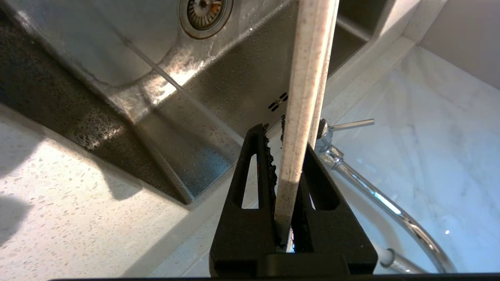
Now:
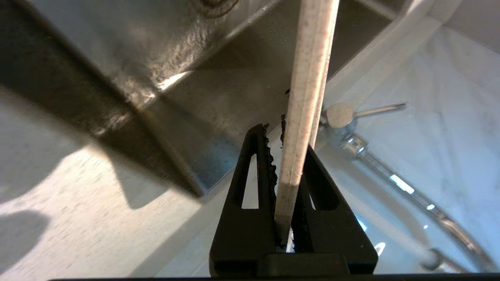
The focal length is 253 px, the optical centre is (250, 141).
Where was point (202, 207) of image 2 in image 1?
[189, 213]
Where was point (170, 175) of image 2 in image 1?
[160, 183]
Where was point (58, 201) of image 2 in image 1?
[61, 205]
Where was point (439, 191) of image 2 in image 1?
[410, 198]
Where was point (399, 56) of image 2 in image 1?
[376, 73]
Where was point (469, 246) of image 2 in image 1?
[431, 245]
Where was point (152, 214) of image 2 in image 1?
[142, 218]
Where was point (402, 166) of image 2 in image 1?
[375, 176]
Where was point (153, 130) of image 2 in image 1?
[146, 142]
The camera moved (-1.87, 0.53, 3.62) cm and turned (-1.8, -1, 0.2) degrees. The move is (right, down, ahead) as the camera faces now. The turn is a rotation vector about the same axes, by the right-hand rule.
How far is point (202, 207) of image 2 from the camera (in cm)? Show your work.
Same point in image 1: (189, 213)
Lens distortion: small
With the camera's turn undone = (189, 213) rotated by (1.8, 1, -0.2) degrees = (194, 204)
Parallax in x = 194 − 202 = -8 px, too small to triangulate
Estimated depth ≈ 37.4 cm
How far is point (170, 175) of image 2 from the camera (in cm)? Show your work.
Same point in image 1: (160, 183)
Lens distortion: small
With the camera's turn undone = (160, 183) rotated by (1.8, 1, -0.2) degrees = (165, 175)
Parallax in x = 165 − 170 = -5 px, too small to triangulate
Estimated depth ≈ 31.1 cm
